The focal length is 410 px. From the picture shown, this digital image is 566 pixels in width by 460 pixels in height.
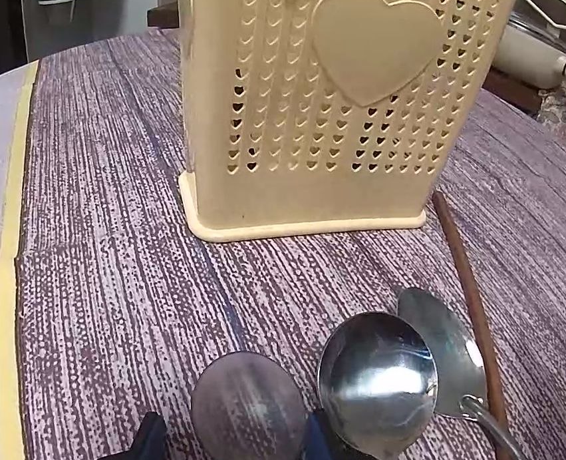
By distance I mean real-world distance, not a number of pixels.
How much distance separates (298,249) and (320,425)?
10.0cm

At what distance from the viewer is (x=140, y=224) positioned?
18.8cm

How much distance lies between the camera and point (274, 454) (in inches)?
4.43

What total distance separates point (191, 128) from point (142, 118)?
13.1cm

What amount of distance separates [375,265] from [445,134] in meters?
0.075

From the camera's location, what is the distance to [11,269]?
15.5 centimetres

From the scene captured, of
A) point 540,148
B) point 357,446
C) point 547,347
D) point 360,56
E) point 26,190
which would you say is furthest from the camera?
point 540,148

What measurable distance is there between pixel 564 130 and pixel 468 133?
0.537m

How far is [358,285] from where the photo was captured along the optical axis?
0.180m

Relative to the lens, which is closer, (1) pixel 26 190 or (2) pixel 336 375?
(2) pixel 336 375

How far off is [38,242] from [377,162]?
0.164m

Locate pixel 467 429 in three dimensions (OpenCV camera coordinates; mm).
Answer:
(73, 71, 131)

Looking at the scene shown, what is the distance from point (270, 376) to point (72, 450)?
7.1 cm

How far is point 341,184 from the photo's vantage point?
189 mm

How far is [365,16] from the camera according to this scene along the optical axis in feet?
0.438

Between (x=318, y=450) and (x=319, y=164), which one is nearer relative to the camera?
(x=318, y=450)

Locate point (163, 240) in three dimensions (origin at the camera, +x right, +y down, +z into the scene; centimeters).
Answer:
(-5.5, 0.4, 18.2)

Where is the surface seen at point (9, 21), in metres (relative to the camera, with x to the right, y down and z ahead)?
(-0.447, -0.398, 0.530)

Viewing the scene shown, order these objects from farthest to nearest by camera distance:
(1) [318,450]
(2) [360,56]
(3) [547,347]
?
1. (3) [547,347]
2. (2) [360,56]
3. (1) [318,450]

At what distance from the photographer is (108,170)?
0.730 feet

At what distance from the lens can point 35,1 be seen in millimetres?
557

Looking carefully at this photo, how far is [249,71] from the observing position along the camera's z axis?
13.8 centimetres

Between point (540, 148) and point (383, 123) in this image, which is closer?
point (383, 123)
